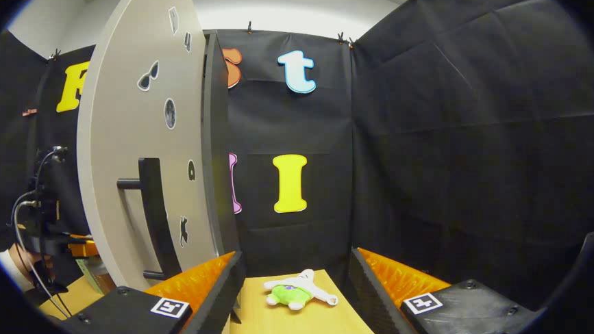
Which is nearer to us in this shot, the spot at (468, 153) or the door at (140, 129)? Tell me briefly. Should be the door at (140, 129).
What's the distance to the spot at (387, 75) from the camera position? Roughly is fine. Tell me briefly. The spot at (387, 75) sits about 76 centimeters away.
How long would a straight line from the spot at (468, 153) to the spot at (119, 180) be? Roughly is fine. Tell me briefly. Best guess: 69 centimeters.
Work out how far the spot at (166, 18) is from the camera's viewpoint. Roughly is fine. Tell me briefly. That's 17 centimeters.
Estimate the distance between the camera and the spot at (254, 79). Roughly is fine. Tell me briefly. Roughly 89 centimeters.
